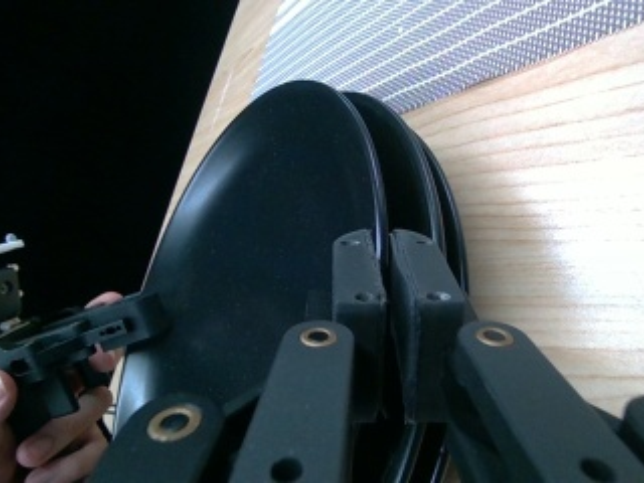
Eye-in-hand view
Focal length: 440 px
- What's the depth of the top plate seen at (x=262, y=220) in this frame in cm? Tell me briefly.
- Roughly 22.5 centimeters from the viewpoint.
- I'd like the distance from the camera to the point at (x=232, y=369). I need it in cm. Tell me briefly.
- About 21.4 centimeters.
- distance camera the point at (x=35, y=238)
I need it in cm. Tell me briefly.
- Estimated at 108.6 centimeters.
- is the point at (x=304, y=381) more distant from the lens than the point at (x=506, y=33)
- No.
